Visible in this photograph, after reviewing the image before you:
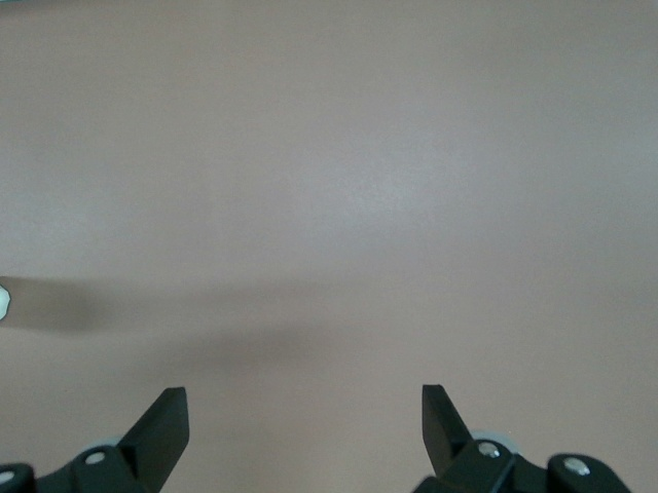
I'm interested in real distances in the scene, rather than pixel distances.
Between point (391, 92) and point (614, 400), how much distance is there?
0.588 meters

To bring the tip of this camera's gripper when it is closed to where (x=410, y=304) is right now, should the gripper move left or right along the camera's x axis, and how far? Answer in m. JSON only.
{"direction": "right", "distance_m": 0.131}

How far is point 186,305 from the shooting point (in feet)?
1.951

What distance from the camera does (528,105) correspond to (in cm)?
58.9

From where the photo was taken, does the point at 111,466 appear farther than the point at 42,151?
No

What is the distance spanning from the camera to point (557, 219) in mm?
599

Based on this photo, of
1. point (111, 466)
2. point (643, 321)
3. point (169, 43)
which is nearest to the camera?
point (111, 466)

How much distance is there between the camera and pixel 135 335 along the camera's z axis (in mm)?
595

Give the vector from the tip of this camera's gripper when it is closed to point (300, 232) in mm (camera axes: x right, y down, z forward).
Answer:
(-35, -83, 428)

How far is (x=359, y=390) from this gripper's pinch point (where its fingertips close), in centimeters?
47.5

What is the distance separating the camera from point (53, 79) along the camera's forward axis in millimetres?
572

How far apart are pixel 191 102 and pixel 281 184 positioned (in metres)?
0.177

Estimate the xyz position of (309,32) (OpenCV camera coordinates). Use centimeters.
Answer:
(-3.1, -31.5, 57.6)

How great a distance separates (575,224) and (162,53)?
0.664m

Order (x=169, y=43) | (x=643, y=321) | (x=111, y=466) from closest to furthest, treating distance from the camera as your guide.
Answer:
(x=111, y=466)
(x=169, y=43)
(x=643, y=321)

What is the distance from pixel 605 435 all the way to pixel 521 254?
32.1 centimetres

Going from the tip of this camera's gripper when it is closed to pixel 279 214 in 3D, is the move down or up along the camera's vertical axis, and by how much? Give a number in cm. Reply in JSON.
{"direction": "up", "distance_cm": 11.0}

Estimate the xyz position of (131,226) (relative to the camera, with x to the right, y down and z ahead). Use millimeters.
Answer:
(-297, -32, 586)

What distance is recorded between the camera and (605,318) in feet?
2.001

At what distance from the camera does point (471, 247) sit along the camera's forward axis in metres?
0.599

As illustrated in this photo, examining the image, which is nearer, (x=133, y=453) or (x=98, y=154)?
(x=133, y=453)

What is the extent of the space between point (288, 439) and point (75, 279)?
1.316 feet

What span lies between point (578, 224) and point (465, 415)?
341 mm

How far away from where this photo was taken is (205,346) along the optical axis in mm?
599

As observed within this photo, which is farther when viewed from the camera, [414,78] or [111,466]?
[414,78]

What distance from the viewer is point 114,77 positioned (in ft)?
1.882

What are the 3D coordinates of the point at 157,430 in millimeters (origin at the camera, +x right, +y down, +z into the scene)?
(-54, 57, 123)
